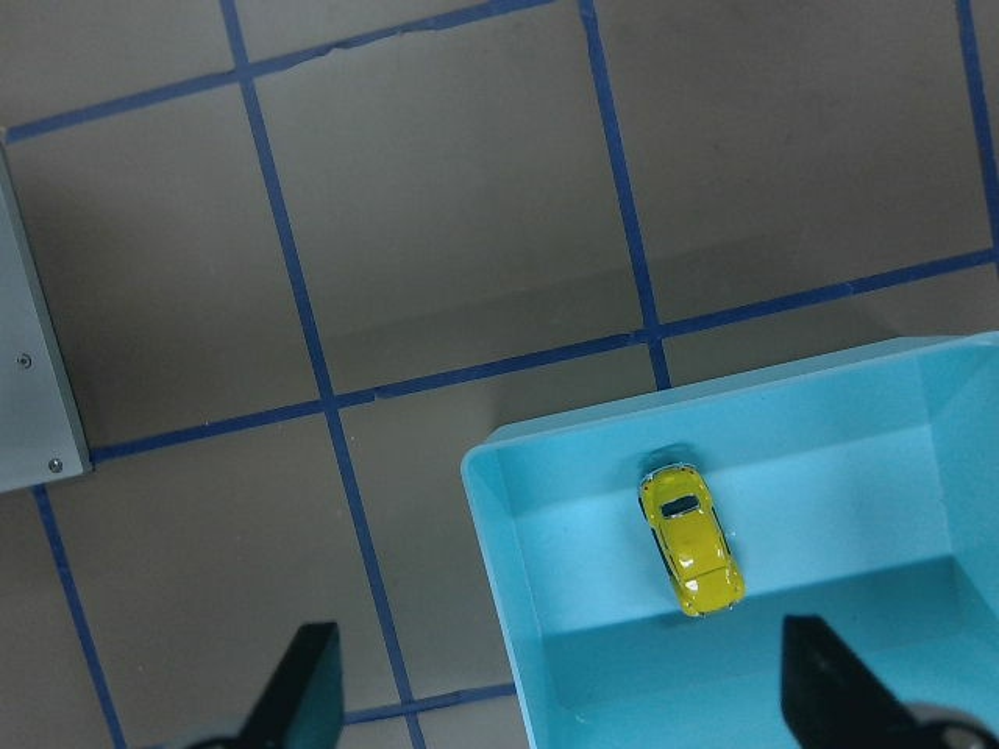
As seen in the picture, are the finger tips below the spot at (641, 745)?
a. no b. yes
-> a
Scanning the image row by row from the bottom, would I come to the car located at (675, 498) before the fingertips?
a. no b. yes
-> a
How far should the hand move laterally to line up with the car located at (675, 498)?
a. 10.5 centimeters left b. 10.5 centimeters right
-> b
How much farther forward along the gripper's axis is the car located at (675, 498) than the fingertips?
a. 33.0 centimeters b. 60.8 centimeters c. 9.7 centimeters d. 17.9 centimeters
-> a
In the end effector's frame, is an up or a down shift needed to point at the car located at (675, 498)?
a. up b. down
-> b
